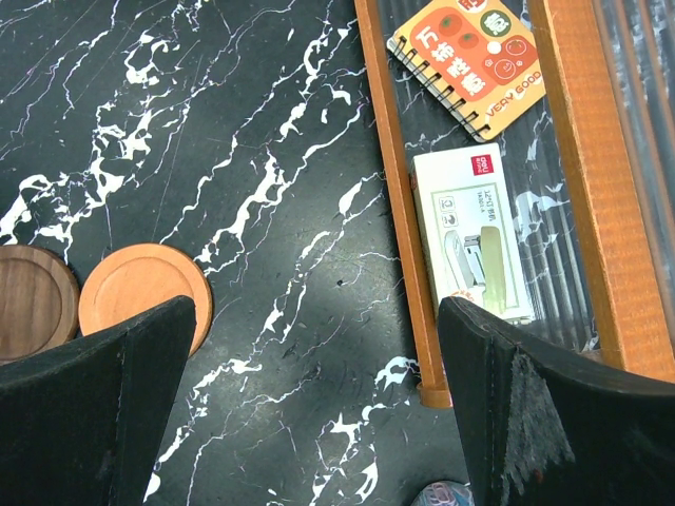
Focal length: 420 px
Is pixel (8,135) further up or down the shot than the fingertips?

Up

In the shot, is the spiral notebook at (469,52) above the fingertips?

Yes

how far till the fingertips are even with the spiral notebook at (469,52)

21.2 centimeters

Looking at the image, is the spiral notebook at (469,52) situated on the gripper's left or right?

Right

